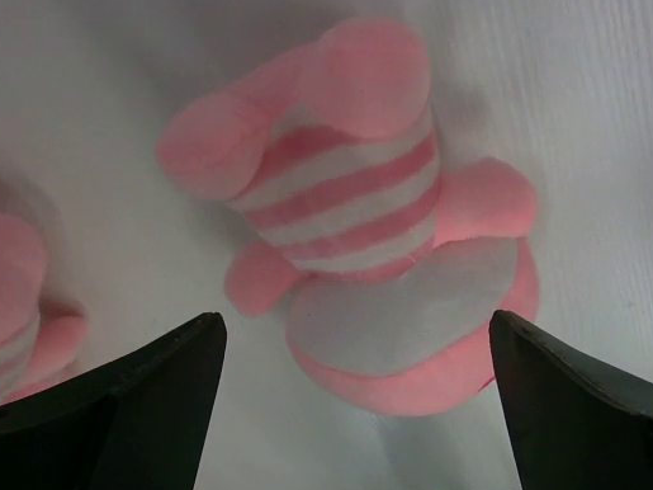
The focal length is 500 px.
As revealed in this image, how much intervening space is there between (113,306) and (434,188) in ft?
0.664

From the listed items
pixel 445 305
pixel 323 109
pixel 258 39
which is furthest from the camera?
pixel 258 39

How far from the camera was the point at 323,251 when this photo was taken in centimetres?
19.0

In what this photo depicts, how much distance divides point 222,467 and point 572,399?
0.340m

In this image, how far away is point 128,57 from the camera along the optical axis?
0.706 feet

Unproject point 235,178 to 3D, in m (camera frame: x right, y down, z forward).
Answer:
(-0.032, -0.023, 0.177)

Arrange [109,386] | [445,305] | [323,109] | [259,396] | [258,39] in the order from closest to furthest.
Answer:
[109,386], [323,109], [445,305], [258,39], [259,396]

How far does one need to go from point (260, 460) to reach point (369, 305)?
228 mm

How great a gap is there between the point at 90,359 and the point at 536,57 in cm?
30.1

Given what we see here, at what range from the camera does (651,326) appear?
0.928 ft

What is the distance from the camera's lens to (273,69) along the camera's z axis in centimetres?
18.0

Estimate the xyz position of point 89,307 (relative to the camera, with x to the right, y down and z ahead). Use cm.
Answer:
(-13.7, 3.6, 29.1)

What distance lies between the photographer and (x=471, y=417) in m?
0.331

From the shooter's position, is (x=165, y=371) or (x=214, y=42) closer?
(x=165, y=371)

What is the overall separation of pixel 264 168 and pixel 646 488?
143mm

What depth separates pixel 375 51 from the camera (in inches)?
5.69

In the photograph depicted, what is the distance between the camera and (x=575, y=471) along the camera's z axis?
88mm

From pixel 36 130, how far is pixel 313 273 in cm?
14.6

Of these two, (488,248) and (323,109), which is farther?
(488,248)

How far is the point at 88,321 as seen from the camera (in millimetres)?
296

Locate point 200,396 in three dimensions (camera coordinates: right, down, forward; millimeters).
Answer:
(-32, 39, 129)

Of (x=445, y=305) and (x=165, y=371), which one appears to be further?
(x=445, y=305)

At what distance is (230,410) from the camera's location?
0.336 metres
